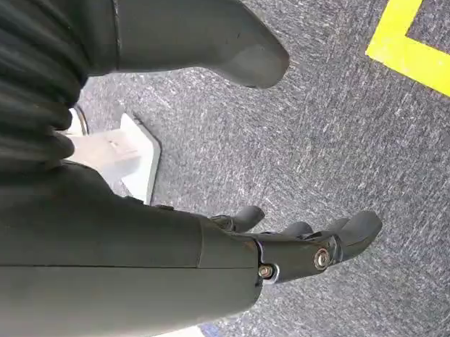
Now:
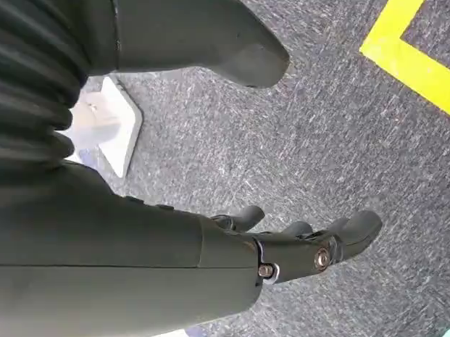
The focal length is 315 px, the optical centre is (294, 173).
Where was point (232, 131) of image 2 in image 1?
[247, 150]
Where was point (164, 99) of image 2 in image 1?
[179, 128]
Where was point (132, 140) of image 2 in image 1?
[153, 172]
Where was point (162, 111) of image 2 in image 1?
[179, 139]
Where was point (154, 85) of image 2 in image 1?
[169, 116]
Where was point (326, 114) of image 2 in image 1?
[339, 121]
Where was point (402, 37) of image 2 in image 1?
[407, 34]
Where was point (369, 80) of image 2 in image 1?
[379, 81]
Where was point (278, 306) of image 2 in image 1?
[312, 324]
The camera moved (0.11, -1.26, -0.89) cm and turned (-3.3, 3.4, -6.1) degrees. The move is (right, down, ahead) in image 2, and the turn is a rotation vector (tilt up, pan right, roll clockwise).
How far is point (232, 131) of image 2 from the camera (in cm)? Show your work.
In image 1: (247, 150)
Lens distortion: small
Corrected for the turn = (247, 150) rotated by (3.3, -3.4, 6.1) degrees = (231, 125)
Disparity in y = 125 - 131 = -6 px, too small to triangulate
Depth: about 85.2 cm
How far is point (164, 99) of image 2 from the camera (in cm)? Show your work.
In image 1: (179, 128)
Lens distortion: small
Corrected for the turn = (179, 128) rotated by (3.3, -3.4, 6.1) degrees = (163, 95)
Disparity in y = 95 - 99 = -4 px, too small to triangulate
Depth: about 100.4 cm
